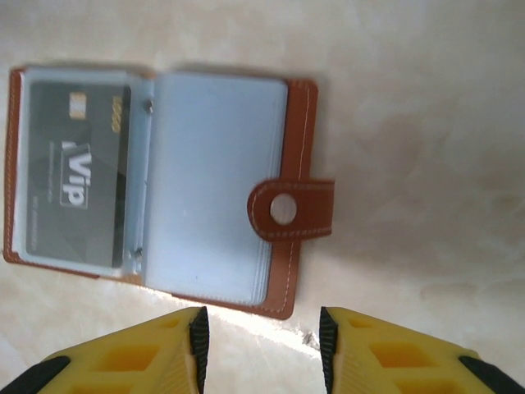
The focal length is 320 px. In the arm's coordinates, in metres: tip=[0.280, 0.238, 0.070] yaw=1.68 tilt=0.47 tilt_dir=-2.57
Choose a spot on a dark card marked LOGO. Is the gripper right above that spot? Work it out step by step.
Dark card marked LOGO: at (75, 160)
Going straight down, the gripper lands at: (287, 279)
Offset right in the image ≈ -0.101 m
Offset up in the image ≈ 0.052 m
Image right, in the arm's axes = (cos(yaw), sin(yaw)) = (cos(1.68), sin(1.68)) = (-0.109, 0.994)
Image up, in the arm's axes = (-sin(yaw), cos(yaw)) = (-0.994, -0.109)
Move = offset right × image right + offset up × image up = -0.101 × (-0.109, 0.994) + 0.052 × (-0.994, -0.109) = (-0.041, -0.106) m
Goal = tip + move = (0.280, 0.238) + (-0.041, -0.106) = (0.239, 0.132) m
Distance to move = √((-0.041)² + (-0.106)²) = 0.114 m
Lined up (within 0.02 m)? 0.114 ≥ 0.02, so no
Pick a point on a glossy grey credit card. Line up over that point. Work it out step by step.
Glossy grey credit card: at (79, 121)
Going straight down, the gripper lands at: (287, 279)
Offset right in the image ≈ -0.098 m
Offset up in the image ≈ 0.071 m
Image right, in the arm's axes = (cos(yaw), sin(yaw)) = (cos(1.68), sin(1.68)) = (-0.109, 0.994)
Image up, in the arm's axes = (-sin(yaw), cos(yaw)) = (-0.994, -0.109)
Move = offset right × image right + offset up × image up = -0.098 × (-0.109, 0.994) + 0.071 × (-0.994, -0.109) = (-0.060, -0.105) m
Goal = tip + move = (0.280, 0.238) + (-0.060, -0.105) = (0.220, 0.133) m
Distance to move = √((-0.060)² + (-0.105)²) = 0.121 m
Lined up before the move (within 0.02 m)? 0.121 ≥ 0.02, so no
